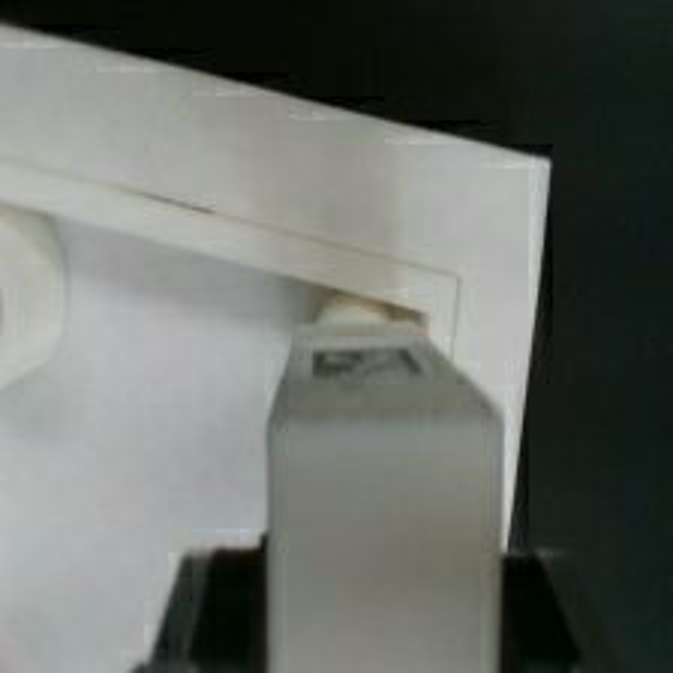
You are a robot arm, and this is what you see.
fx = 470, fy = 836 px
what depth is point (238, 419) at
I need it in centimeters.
16.3

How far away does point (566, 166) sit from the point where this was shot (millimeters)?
152

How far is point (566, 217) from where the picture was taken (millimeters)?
153

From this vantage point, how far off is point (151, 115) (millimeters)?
128

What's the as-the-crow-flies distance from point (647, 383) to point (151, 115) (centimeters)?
16.1

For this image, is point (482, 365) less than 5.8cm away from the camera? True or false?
false

